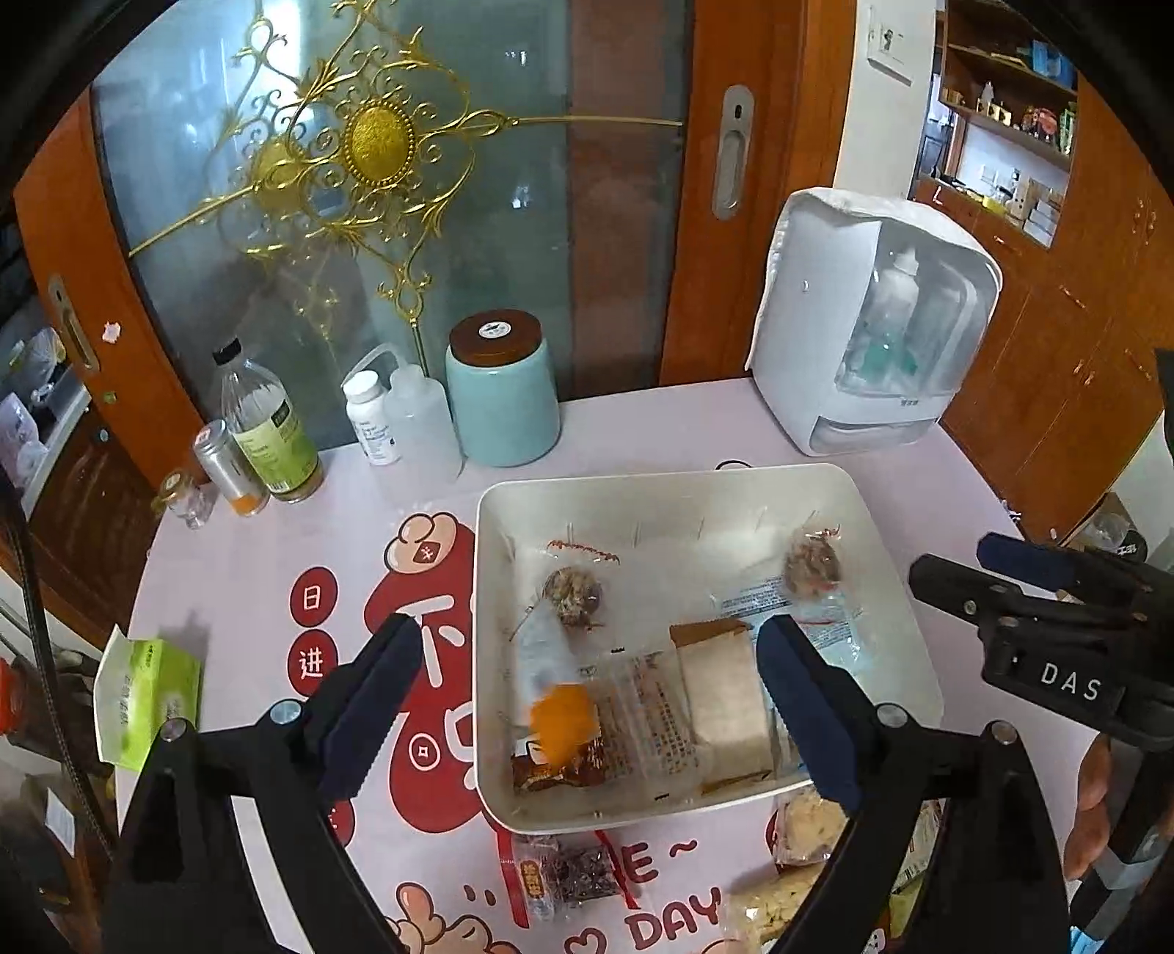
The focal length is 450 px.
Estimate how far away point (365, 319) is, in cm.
42.9
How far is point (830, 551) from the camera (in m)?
0.341
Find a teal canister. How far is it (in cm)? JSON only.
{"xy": [499, 369], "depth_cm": 38.0}
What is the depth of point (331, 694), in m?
0.075
